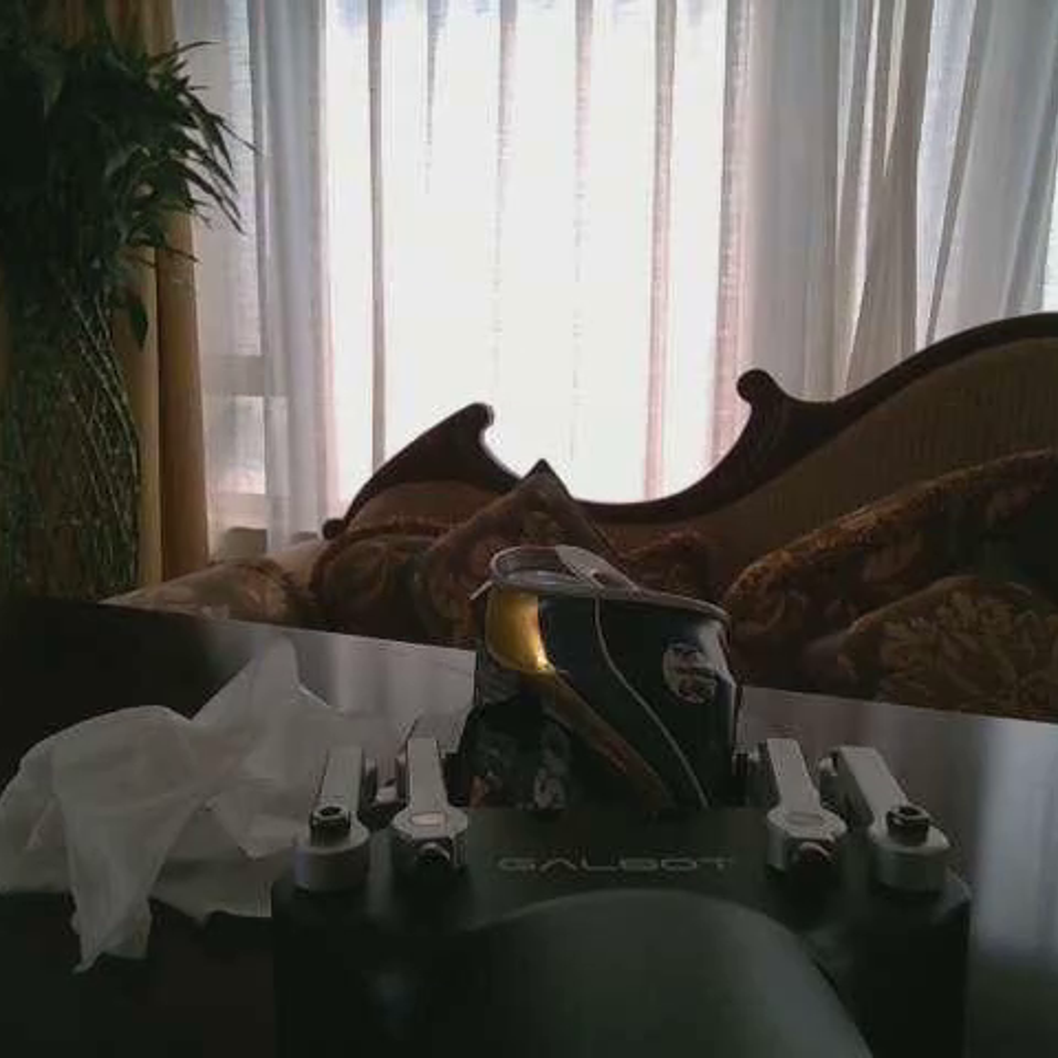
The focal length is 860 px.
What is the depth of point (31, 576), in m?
1.96
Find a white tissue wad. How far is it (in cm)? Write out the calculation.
Pixel: (142, 803)
Edges: (148, 706), (234, 914)
Span in pixels = √((234 − 148)² + (914 − 706)²) = 225 px
True span ≈ 5.8 cm
Depth = focal length × true span / span in pixels = 860 × 5.8 / 225 = 22.2 cm
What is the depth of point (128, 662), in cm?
41.2
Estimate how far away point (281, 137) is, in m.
2.41
